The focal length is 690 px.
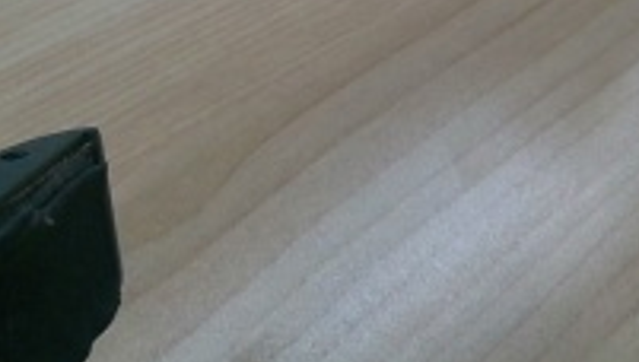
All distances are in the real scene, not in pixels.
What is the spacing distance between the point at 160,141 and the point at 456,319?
74mm

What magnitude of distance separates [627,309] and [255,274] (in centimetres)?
7.1

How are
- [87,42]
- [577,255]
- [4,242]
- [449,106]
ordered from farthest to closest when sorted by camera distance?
[87,42]
[449,106]
[577,255]
[4,242]

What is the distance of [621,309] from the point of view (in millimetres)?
123

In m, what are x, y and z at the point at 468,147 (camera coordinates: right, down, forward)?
(0.032, -0.007, 0.144)

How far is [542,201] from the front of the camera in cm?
13.5

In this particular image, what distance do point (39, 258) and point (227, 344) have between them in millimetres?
57

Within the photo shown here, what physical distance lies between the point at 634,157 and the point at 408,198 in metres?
0.05

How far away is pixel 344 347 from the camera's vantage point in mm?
127

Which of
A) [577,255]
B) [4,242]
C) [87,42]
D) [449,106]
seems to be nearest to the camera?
[4,242]

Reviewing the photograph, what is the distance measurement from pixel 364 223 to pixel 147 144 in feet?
0.17

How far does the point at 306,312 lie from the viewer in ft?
0.43

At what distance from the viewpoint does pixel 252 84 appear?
160 millimetres

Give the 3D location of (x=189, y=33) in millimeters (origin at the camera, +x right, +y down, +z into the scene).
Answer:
(-30, -35, 170)

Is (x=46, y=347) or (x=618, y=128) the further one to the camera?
(x=618, y=128)

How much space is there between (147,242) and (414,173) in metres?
0.06

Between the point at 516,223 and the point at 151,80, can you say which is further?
the point at 151,80

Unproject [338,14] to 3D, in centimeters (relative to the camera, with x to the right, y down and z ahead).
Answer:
(0.5, -4.0, 16.7)

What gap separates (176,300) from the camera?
136 mm

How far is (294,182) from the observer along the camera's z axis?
145mm

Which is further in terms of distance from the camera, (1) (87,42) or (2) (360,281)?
(1) (87,42)

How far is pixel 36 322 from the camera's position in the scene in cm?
7.9

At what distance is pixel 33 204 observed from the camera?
8.0cm
